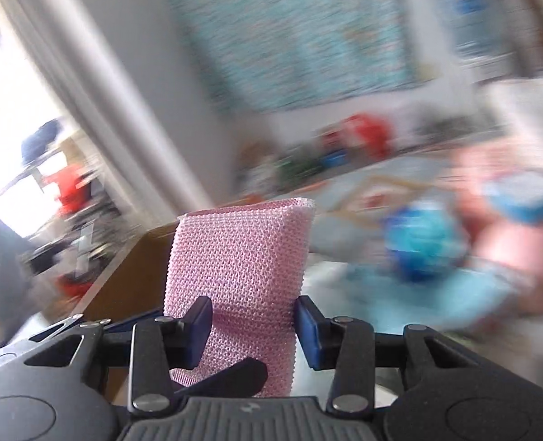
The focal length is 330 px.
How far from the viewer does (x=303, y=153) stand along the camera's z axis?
2.12 metres

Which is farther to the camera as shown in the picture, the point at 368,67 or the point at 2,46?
the point at 2,46

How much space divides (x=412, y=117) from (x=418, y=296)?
1.64 meters

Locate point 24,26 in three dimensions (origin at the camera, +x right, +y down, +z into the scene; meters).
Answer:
(-1.444, -1.172, 1.354)

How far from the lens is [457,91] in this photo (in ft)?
5.11

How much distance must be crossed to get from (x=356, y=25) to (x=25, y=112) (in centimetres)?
297.4

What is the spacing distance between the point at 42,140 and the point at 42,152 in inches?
4.87

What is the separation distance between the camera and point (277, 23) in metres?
1.73

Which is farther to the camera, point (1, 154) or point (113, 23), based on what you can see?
point (1, 154)

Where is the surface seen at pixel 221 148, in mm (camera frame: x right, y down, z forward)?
(-314, -461, 2112)

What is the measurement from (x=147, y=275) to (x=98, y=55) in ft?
4.90

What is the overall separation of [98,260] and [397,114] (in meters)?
2.20

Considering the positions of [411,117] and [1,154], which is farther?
[1,154]

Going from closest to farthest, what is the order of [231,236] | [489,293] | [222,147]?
1. [231,236]
2. [489,293]
3. [222,147]

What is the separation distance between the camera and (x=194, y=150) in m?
1.90

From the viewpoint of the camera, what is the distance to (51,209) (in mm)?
2480

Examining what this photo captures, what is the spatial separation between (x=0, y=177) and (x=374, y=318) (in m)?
3.13

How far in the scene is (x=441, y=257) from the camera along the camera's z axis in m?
0.35

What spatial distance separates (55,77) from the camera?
5.117 feet

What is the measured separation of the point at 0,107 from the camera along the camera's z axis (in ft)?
7.47

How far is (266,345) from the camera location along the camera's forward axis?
12.6 centimetres

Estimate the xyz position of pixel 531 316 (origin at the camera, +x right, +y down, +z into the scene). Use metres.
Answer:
(0.251, 0.090, 0.244)

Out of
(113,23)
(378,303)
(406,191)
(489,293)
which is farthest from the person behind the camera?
(113,23)
